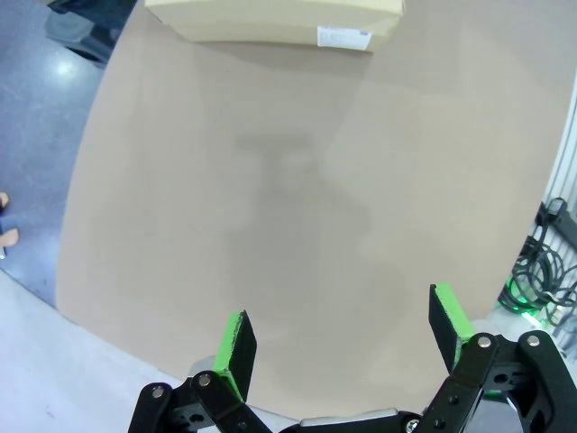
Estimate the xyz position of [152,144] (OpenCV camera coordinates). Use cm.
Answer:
(-16.4, -9.2, 35.8)

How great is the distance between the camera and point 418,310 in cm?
39.7

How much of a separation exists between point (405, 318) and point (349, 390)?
13.6 cm

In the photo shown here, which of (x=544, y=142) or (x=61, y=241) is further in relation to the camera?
(x=61, y=241)

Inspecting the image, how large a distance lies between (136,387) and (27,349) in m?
0.858

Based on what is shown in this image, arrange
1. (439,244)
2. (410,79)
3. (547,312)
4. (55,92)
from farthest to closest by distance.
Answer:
(55,92)
(547,312)
(439,244)
(410,79)

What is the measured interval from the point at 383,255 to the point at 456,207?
110mm

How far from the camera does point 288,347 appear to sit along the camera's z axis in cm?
41.1

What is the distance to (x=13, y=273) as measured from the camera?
143.1 centimetres

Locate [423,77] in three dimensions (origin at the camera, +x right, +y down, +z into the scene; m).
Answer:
(0.154, -0.169, 0.335)

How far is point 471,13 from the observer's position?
31.2 centimetres

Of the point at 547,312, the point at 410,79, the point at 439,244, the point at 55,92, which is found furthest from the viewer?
the point at 55,92

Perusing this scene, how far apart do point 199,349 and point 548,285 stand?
0.609 meters

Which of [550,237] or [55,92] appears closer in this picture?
[550,237]

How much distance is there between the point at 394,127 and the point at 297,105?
11.2 cm

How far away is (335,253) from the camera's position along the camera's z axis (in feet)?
1.254

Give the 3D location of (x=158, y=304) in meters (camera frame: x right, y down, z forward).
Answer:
(-0.176, 0.109, 0.402)

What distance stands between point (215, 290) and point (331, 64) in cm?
30.1

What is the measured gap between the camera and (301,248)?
38.1cm

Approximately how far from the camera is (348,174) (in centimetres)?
36.2

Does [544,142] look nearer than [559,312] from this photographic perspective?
Yes

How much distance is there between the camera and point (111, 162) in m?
0.363

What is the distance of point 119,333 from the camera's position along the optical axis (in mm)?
415
